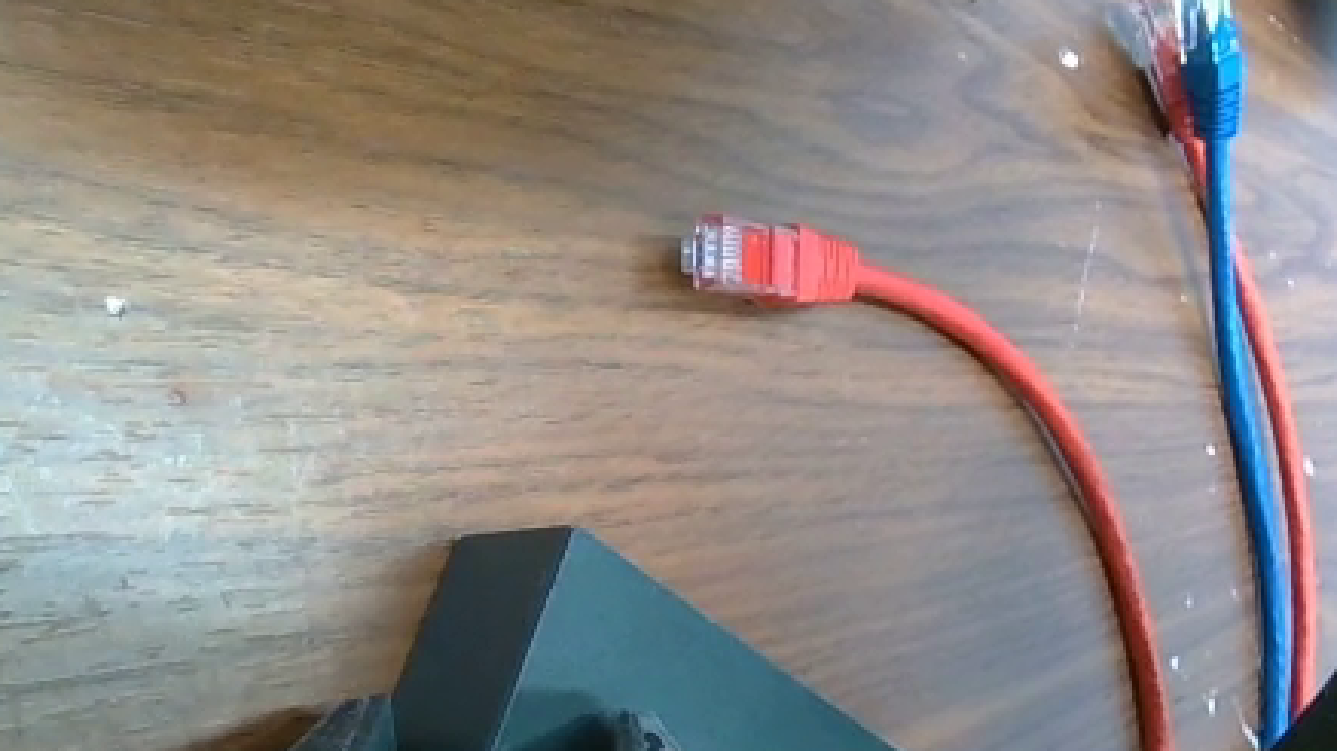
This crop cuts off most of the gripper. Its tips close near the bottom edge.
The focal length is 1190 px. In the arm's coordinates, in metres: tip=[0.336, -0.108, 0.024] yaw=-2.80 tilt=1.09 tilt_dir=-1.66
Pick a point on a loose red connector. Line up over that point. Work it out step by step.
Loose red connector: pixel (761, 261)
Where the gripper would land: (500, 734)
Error right in the picture ≈ 0.061 m
Error up in the picture ≈ 0.076 m
Picture right, in the arm's axes = (cos(yaw), sin(yaw)) = (cos(-2.80), sin(-2.80)) = (-0.942, -0.335)
Picture up, in the arm's axes = (-sin(yaw), cos(yaw)) = (0.335, -0.942)
Move = error right × picture right + error up × picture up = 0.061 × (-0.942, -0.335) + 0.076 × (0.335, -0.942) = (-0.032, -0.092) m
Target = tip + move = (0.336, -0.108) + (-0.032, -0.092) = (0.304, -0.200) m
Distance to move = √((-0.032)² + (-0.092)²) = 0.097 m
Lined up to begin with (within 0.02 m)? 0.097 ≥ 0.02, so no
